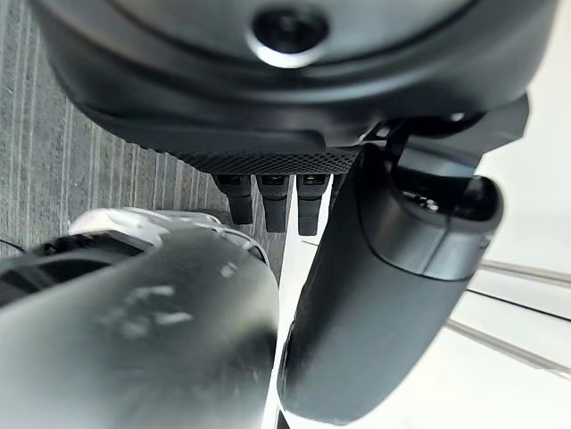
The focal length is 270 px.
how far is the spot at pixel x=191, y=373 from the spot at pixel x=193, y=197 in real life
57.7cm
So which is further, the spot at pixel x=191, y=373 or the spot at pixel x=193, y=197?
the spot at pixel x=193, y=197
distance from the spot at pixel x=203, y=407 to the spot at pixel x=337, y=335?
3.8cm
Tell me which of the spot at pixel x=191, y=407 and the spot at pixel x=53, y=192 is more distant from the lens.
the spot at pixel x=53, y=192
